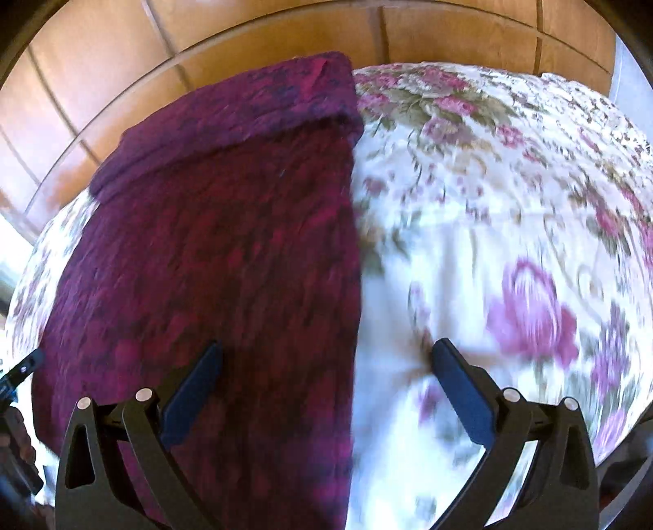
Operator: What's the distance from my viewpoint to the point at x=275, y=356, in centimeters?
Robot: Close to 10.7 centimeters.
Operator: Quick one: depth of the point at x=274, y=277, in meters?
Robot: I'd say 0.127 meters.
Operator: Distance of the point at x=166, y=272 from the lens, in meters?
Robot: Estimated at 0.142 meters.
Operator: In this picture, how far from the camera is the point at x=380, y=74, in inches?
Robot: 11.7 inches from the camera.
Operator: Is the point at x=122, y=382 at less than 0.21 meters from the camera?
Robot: yes
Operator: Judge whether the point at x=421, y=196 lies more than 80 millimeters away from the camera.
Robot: yes
